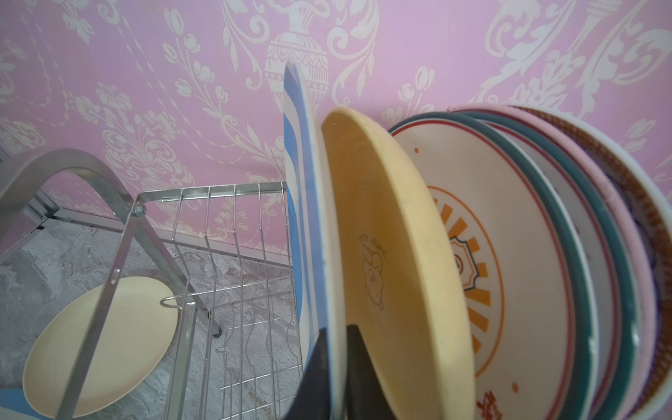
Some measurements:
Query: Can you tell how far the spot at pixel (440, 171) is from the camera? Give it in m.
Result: The depth is 0.152 metres.
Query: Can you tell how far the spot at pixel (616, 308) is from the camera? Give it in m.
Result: The depth is 0.086 metres.
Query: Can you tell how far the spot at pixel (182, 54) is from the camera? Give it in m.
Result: The depth is 0.296 metres.
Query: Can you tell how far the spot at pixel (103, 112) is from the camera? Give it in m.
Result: The depth is 0.374 metres.
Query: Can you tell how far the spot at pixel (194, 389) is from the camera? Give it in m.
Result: The depth is 0.387 metres.
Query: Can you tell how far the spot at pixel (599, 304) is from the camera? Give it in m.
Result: The depth is 0.090 metres.
